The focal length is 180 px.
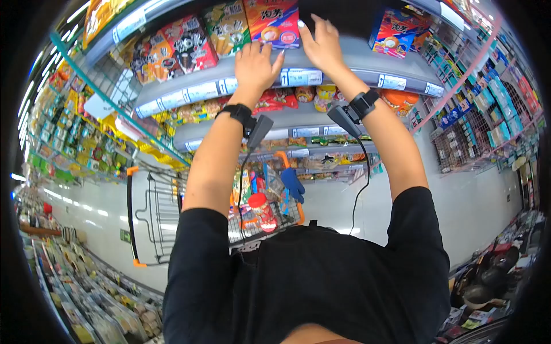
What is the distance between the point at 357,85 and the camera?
0.255 m

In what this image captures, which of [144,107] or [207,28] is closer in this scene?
[207,28]

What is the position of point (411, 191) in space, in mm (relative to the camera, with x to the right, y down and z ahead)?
(200, 31, 219)

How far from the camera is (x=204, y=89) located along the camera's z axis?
35.9cm

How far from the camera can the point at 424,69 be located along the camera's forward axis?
0.360 meters

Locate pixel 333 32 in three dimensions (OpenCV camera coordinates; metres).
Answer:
(0.101, -0.272, 0.255)

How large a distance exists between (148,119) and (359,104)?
0.615 meters

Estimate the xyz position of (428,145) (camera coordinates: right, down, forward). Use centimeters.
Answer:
(164.8, -29.7, 147.4)

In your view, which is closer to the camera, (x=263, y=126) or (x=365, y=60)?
(x=263, y=126)

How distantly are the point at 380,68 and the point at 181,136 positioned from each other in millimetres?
722

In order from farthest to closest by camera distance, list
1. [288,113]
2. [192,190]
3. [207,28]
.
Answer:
[288,113]
[207,28]
[192,190]

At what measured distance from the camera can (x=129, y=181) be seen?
61.6 centimetres

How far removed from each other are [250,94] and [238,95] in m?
0.023

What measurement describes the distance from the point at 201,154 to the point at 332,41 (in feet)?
0.973

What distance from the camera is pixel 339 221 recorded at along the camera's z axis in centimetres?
162.2

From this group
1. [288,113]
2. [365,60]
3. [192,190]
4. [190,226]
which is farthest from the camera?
[288,113]

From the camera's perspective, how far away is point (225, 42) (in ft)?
1.081

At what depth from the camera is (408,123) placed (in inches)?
23.05

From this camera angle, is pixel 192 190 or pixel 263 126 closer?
pixel 192 190

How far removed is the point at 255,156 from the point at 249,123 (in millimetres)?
452

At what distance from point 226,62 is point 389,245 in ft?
1.721

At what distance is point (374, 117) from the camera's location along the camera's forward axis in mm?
257

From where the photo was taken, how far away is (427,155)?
4.874 feet
